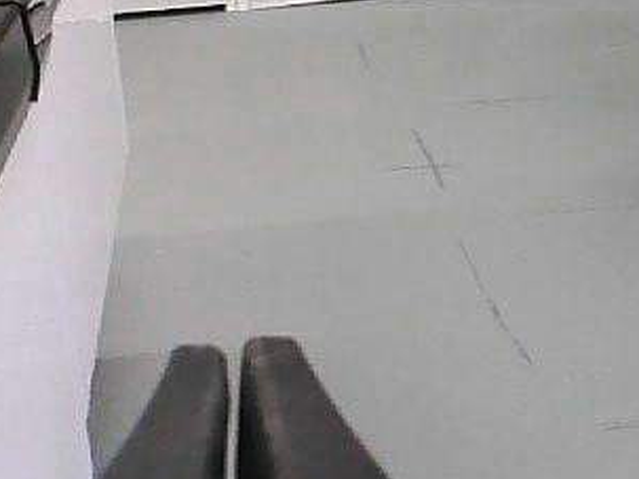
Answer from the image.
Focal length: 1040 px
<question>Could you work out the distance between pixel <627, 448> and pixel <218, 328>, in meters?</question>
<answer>approximately 0.725 m</answer>
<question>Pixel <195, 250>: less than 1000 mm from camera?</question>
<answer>no</answer>
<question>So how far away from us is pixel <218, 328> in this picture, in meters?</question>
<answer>approximately 1.935 m</answer>
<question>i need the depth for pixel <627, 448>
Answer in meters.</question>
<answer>approximately 1.621 m</answer>
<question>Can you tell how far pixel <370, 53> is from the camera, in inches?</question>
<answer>approximately 132.0 in</answer>
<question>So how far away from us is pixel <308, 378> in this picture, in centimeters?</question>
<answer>approximately 10.5 cm</answer>
